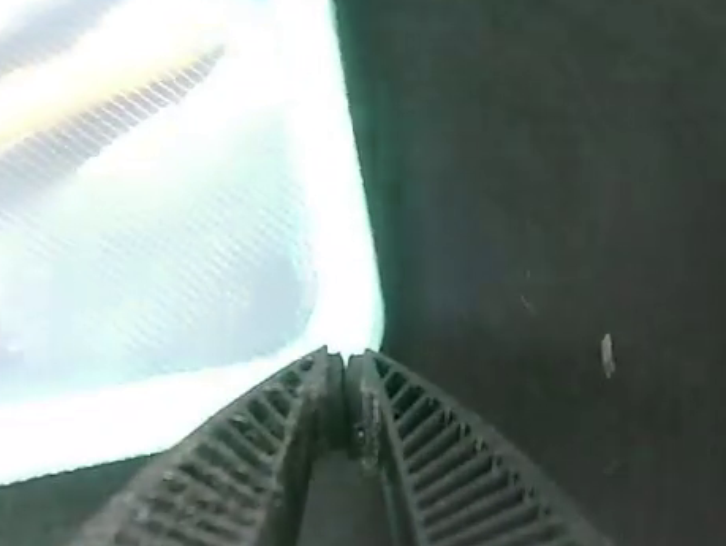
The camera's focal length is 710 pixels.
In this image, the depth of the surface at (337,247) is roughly 6 inches.
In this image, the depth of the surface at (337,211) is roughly 6 inches.
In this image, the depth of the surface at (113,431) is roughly 6 inches.
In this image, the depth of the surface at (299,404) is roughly 5 inches.
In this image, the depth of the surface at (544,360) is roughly 6 inches.
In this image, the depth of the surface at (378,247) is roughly 6 inches.
